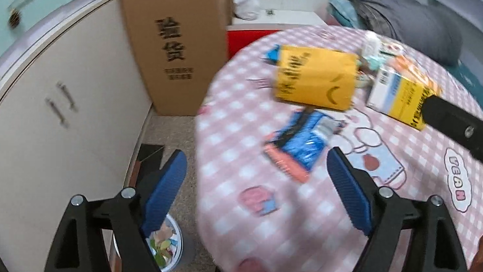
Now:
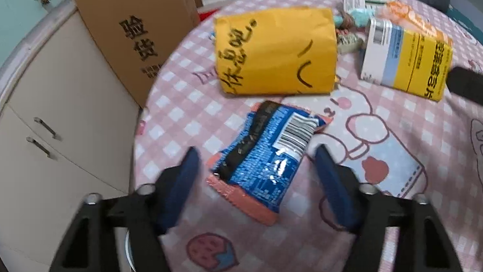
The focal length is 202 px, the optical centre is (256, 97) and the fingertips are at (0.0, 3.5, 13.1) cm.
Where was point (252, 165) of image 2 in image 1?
[296, 141]
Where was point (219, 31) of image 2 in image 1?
[283, 55]
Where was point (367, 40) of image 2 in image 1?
[375, 80]
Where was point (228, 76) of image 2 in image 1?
[284, 86]
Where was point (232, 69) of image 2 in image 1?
[287, 81]
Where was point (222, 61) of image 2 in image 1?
[282, 75]
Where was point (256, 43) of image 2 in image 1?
[306, 68]
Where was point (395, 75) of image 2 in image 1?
[391, 106]
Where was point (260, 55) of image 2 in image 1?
[307, 76]
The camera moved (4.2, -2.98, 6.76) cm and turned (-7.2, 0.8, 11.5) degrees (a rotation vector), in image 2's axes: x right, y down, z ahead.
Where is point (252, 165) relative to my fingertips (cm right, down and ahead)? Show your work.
Match in image 1: (296, 141)
Lens distortion: small
Corrected for the turn = (296, 141) rotated by (7.2, -0.8, -11.5) degrees = (298, 107)
Shift in y = 107 − 165 = -58 px
Pixels from centre = 107 − 97 = 10 px
Depth = (focal length × move down − pixels from centre × move ahead) ÷ shift = (202 × (-2.98) − 10 × 6.76) ÷ (-58) = (-601.96 − 67.6) ÷ (-58) = -669.56 ÷ (-58) = 11.5 cm
Right of the camera = (x − centre x) × depth ÷ focal length = (252 − 256) × 11.5 ÷ 202 = -0.2 cm
Down from the camera = (y − centre y) × depth ÷ focal length = (165 − 97) × 11.5 ÷ 202 = 3.9 cm
Offset = (right, down, depth) − fingertips = (-0.2, 3.9, 11.5) − (0.0, 3.5, 13.1) = (-0.2, 0.4, -1.6) cm
Would closing now pinch that exact spot? yes
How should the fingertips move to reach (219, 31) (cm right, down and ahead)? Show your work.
Match in image 1: (283, 55)
Lens distortion: small
Corrected for the turn = (283, 55) rotated by (7.2, -0.8, -11.5) degrees = (269, 23)
Shift in x = 269 − 219 = 50 px
Pixels from centre = 269 − 256 = 13 px
Depth = (focal length × move right − pixels from centre × move ahead) ÷ shift = (202 × 4.2 − 13 × 6.76) ÷ 50 = (848.4 − 87.88) ÷ 50 = 760.52 ÷ 50 = 15.2 cm
Right of the camera ≈ -2.9 cm
Down from the camera ≈ -5.2 cm
Offset = (right, down, depth) − fingertips = (-2.9, -5.2, 15.2) − (0.0, 3.5, 13.1) = (-2.9, -8.7, 2.1) cm
Would closing now pinch that exact spot? no
